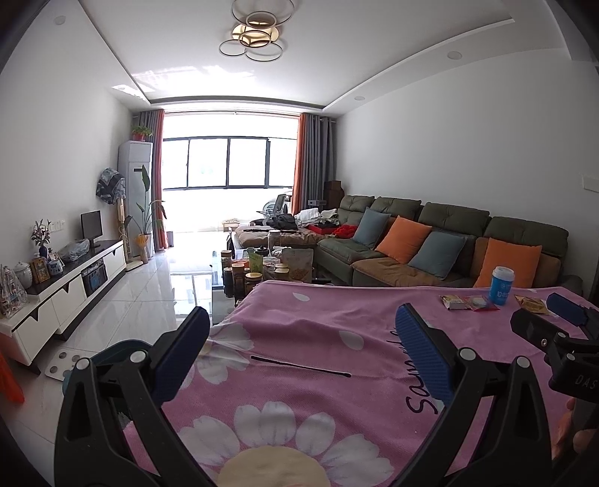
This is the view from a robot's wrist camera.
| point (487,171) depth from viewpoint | 1.38 m. |
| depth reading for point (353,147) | 3.36 m. |
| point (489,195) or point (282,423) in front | Point (282,423). |
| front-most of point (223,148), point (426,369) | Point (426,369). |
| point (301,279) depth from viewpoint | 1.22 m. |
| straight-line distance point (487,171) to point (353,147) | 2.29 m. |
